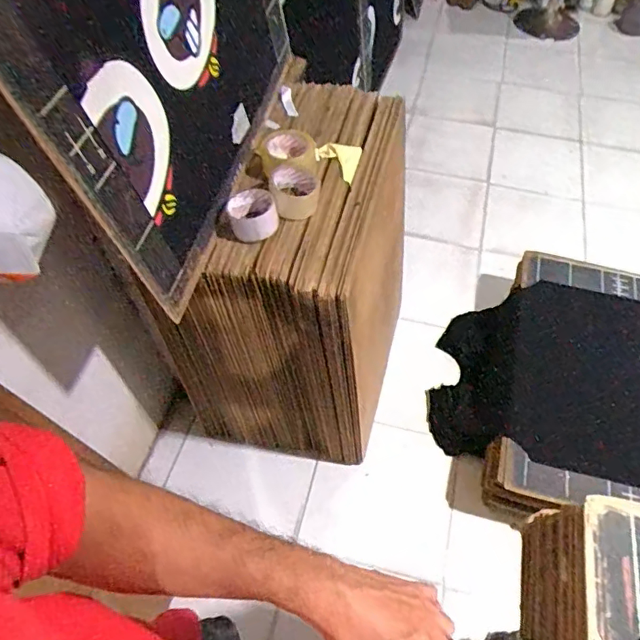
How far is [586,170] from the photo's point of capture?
2.245 metres

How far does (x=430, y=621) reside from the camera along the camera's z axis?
42.3cm

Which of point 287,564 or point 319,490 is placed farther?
point 319,490

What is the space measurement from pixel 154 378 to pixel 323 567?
104.8 cm

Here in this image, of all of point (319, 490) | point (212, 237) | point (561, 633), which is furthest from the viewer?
point (319, 490)

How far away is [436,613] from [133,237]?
0.573 metres

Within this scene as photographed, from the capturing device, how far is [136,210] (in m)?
0.705

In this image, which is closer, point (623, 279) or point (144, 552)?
point (144, 552)

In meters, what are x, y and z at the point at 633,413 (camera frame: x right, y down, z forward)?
(0.910, 0.271, 1.443)

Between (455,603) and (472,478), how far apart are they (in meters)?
0.326

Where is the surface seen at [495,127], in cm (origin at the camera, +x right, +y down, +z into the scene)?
(86.2, -94.5, 247.3)

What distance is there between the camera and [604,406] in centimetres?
148.1

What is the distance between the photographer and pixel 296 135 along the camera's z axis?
3.406 feet

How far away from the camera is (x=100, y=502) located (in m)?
0.393

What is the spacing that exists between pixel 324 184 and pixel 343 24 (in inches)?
54.56

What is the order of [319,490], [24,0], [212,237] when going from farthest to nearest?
[319,490]
[212,237]
[24,0]

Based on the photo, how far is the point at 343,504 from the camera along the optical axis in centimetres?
145.8

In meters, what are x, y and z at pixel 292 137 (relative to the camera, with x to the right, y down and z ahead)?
(-0.054, -0.364, 1.027)

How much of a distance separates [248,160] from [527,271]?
1028mm

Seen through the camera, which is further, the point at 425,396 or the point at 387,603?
the point at 425,396

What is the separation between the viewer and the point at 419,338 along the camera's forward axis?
1.714 metres

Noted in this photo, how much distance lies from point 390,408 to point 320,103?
0.904 metres

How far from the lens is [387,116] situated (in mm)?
1125
